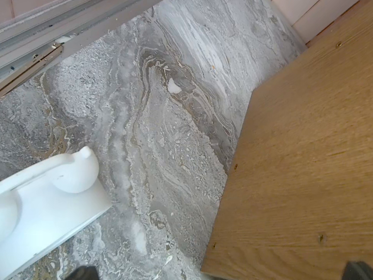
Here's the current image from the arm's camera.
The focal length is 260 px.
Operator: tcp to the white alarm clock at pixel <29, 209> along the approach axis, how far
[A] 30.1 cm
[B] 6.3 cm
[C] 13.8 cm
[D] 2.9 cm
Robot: B
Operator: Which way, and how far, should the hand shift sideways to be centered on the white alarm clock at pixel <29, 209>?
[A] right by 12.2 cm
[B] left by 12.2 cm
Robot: B
